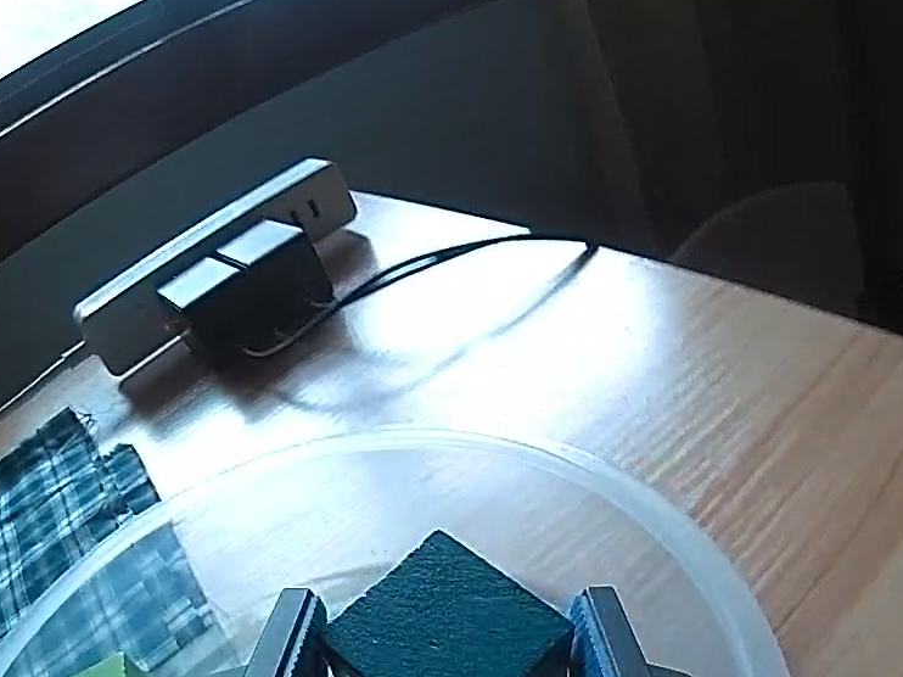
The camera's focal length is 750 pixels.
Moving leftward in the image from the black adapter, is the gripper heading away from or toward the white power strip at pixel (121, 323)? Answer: Toward.
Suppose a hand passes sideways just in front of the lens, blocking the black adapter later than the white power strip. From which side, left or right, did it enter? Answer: Left.
